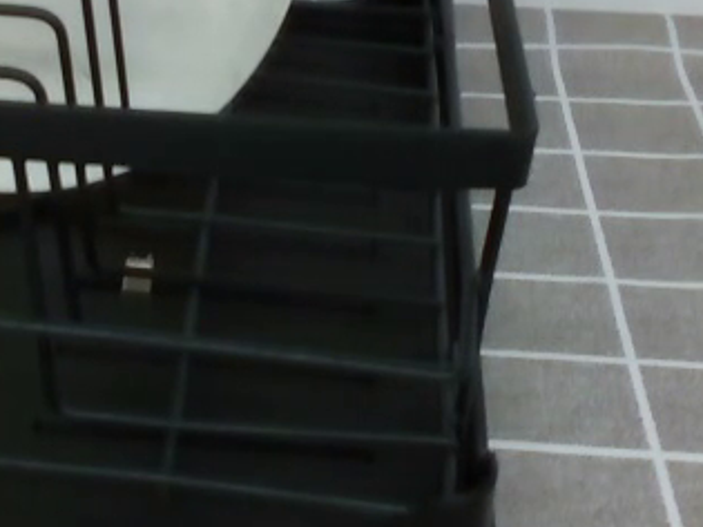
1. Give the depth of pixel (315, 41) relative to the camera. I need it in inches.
19.3 inches
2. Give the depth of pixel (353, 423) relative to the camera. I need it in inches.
13.2 inches
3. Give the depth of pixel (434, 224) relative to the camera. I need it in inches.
16.0 inches
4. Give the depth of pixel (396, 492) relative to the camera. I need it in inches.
12.6 inches
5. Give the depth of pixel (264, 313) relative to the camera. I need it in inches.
14.6 inches
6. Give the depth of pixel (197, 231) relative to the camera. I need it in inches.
15.6 inches
